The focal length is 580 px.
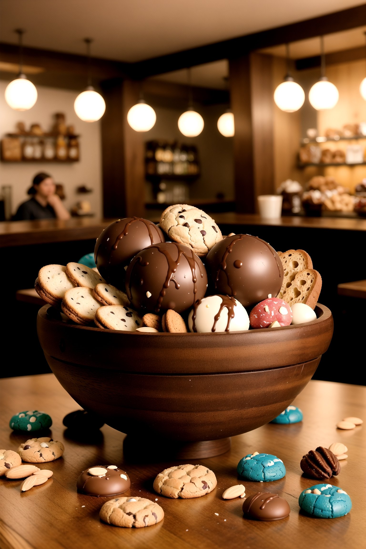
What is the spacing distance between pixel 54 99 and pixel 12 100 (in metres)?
3.33

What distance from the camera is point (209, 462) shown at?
84cm

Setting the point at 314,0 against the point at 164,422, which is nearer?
the point at 164,422

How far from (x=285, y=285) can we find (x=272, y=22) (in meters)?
5.40

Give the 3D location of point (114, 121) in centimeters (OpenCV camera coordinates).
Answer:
(-91, -202, 765)

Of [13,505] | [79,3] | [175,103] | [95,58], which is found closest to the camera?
[13,505]

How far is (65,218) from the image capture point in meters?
5.69

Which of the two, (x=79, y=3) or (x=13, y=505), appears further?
(x=79, y=3)

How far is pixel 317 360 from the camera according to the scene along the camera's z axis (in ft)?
2.73

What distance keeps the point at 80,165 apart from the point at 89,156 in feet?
0.62

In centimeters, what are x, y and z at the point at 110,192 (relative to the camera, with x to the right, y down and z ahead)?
(-100, -112, 793)

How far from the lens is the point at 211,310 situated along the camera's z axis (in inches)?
30.5

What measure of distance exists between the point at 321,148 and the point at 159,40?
2465 millimetres

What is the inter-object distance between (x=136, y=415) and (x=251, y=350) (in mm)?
180

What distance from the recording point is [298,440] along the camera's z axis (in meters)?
0.93

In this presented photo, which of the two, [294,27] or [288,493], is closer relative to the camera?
[288,493]

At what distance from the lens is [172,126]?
31.6 ft

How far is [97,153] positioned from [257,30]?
3.20 metres

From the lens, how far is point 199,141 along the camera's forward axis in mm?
9992

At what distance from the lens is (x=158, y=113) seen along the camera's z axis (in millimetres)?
9430

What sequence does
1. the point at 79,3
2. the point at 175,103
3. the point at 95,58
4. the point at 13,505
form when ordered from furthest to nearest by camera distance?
the point at 175,103 > the point at 95,58 > the point at 79,3 > the point at 13,505

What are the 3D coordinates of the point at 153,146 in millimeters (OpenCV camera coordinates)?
(-462, -2026, 9141)

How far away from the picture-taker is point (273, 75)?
6.62 metres
